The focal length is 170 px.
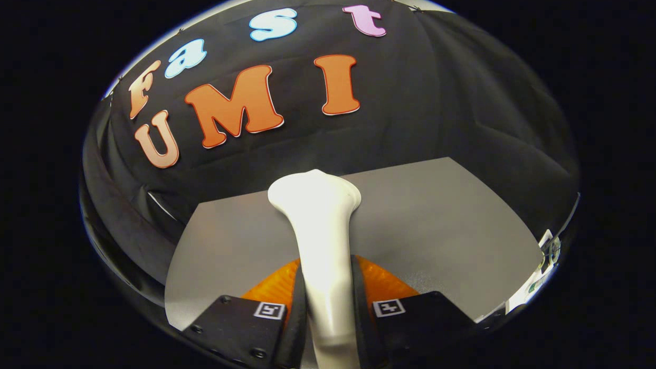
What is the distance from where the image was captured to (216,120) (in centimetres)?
50.1

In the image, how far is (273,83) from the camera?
0.491m

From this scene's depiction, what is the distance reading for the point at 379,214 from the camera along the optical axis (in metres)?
0.187

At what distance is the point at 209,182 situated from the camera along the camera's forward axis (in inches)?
25.24

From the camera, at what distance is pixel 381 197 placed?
21.0 cm

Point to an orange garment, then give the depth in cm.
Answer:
(380, 281), 9.0 cm

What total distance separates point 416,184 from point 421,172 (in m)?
0.039

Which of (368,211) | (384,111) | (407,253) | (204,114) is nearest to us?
(407,253)

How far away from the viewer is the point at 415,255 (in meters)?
0.131

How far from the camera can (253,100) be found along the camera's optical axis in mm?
504

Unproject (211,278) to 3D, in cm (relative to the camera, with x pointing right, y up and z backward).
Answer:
(-13.1, -12.1, -12.4)

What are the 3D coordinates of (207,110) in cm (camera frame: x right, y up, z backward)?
(-46.2, 32.6, -46.2)

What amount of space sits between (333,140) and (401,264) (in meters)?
0.645

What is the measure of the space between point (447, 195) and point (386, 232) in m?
0.110

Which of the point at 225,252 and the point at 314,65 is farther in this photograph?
the point at 314,65

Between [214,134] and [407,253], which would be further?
[214,134]

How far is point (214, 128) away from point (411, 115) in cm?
87.8

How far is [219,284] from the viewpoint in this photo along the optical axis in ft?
0.391

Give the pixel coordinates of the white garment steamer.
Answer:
(321, 241)
